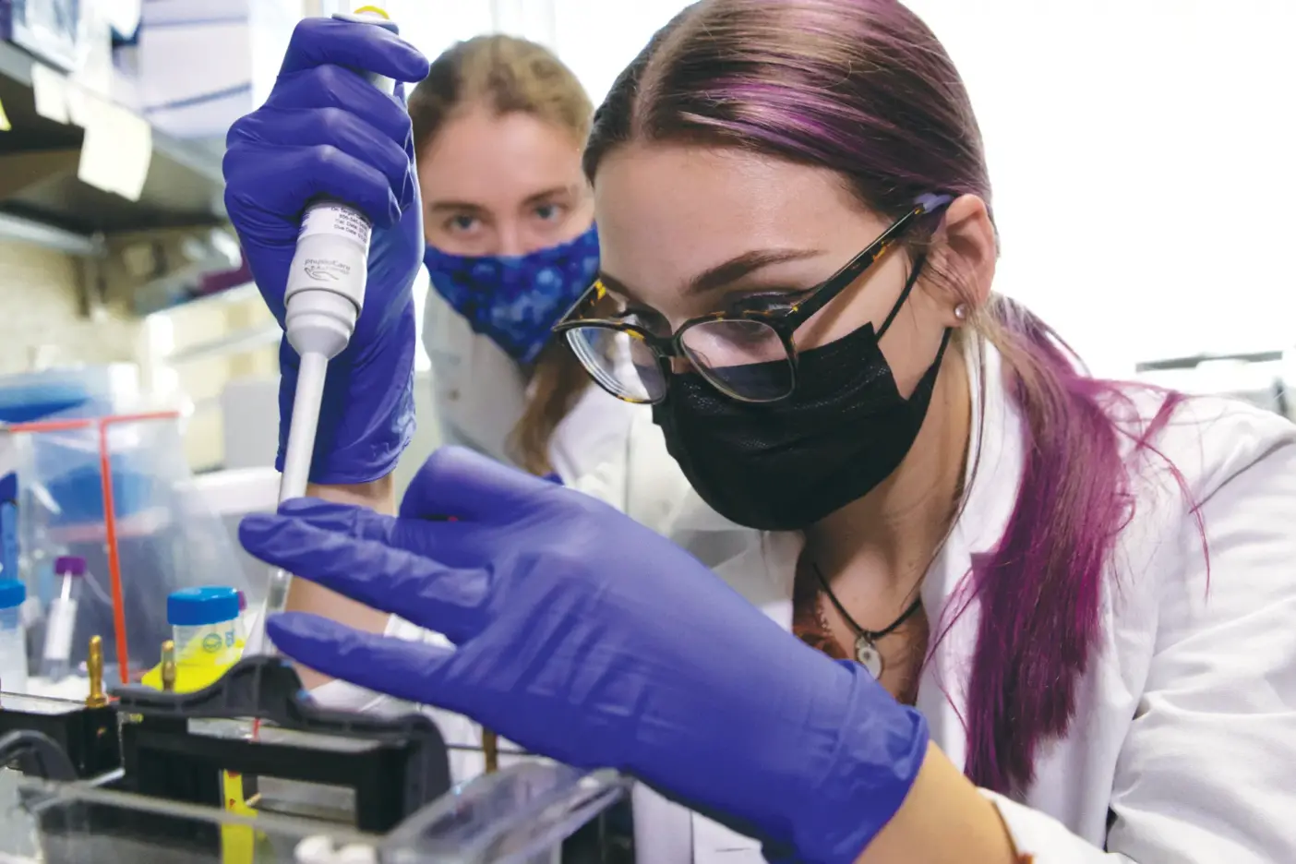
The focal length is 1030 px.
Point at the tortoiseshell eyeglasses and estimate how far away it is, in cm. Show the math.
Pixel: (717, 334)
Edges: (593, 373), (950, 198)
Size in pixels = √((950 - 593)² + (373 - 198)²) = 398 px
Physical size ≈ 17.6 cm
Depth = focal length × physical size / size in pixels = 1030 × 17.6 / 398 = 45.5 cm
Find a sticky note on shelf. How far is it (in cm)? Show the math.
Pixel: (114, 148)
Edges: (96, 96), (131, 199)
Size in pixels = √((131 - 96)² + (199 - 96)²) = 109 px
Physical size ≈ 6.7 cm
Depth = focal length × physical size / size in pixels = 1030 × 6.7 / 109 = 63.3 cm
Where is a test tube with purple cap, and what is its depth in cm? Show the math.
Pixel: (63, 617)
Edges: (52, 681), (73, 555)
Size in pixels = √((73 - 52)² + (681 - 555)²) = 128 px
Physical size ≈ 7.2 cm
Depth = focal length × physical size / size in pixels = 1030 × 7.2 / 128 = 57.9 cm
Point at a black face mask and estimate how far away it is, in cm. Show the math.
Pixel: (798, 433)
Edges: (685, 474), (933, 386)
Size in pixels = √((933 - 685)² + (474 - 386)²) = 263 px
Physical size ≈ 12.0 cm
Depth = focal length × physical size / size in pixels = 1030 × 12.0 / 263 = 47.0 cm
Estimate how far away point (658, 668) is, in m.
0.328
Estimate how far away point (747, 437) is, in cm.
46.5
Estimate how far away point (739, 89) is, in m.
0.448
